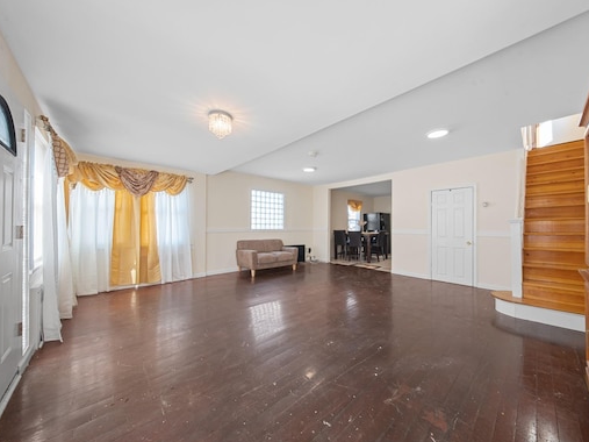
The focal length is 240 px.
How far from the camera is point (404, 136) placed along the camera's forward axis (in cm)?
333

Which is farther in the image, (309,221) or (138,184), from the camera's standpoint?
(309,221)

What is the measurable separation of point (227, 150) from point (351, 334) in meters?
3.02

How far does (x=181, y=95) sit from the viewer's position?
2218 millimetres

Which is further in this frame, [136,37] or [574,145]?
[574,145]

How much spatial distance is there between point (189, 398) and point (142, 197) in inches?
155

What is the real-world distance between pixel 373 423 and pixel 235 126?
2.90 metres

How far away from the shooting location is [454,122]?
2.84 m

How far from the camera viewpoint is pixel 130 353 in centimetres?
212

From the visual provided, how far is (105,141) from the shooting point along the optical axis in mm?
3441

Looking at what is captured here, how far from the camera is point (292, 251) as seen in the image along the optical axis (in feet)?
19.9

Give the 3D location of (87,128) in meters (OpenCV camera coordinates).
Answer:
(-2.49, -1.11, 3.01)

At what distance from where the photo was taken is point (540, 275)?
2.68 meters

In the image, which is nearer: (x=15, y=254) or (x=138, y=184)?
(x=15, y=254)

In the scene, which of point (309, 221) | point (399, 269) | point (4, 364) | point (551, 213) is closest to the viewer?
point (4, 364)

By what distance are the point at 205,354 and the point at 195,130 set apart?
2.46 meters

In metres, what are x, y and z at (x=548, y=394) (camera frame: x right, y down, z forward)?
(1.65, 1.13, 1.51)

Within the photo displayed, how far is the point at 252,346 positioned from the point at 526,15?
2.93 meters

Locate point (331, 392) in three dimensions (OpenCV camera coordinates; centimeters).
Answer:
(25, 112, 156)

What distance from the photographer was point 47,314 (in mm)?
2342

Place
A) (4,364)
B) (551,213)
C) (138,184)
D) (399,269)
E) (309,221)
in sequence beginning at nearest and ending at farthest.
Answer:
(4,364), (551,213), (138,184), (399,269), (309,221)

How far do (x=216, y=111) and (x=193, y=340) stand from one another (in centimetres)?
226

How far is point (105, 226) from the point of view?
4133mm
